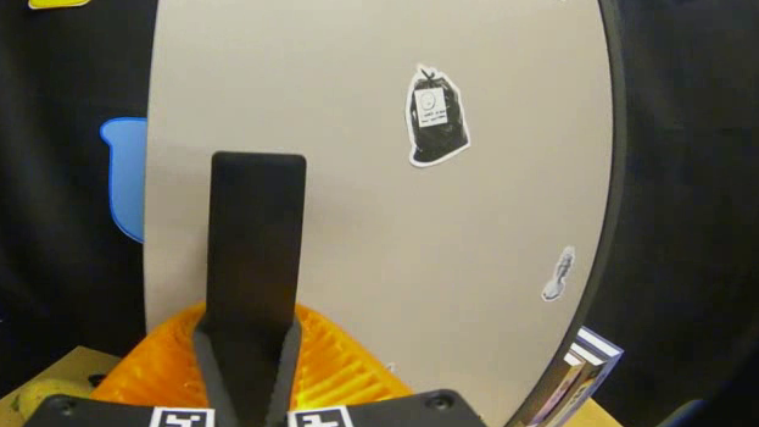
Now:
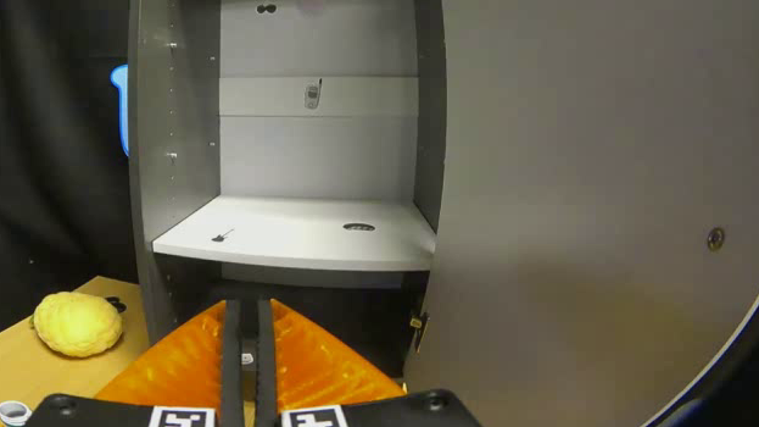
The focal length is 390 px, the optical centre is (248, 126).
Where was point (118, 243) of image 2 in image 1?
[102, 314]
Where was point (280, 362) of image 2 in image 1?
on the gripper
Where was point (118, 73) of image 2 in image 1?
[113, 127]
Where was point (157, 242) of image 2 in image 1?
hidden
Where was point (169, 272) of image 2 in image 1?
hidden
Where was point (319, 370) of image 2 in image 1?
on the gripper
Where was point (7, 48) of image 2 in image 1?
out of view
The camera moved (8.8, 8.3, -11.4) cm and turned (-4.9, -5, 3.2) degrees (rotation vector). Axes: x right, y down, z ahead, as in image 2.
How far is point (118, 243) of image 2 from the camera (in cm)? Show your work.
Match in image 1: (102, 314)
Lens distortion: too large to triangulate
Estimated depth ≈ 85.2 cm
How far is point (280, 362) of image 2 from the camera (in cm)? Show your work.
Match in image 1: it moves with the camera, so can't triangulate
Estimated depth ≈ 9.8 cm
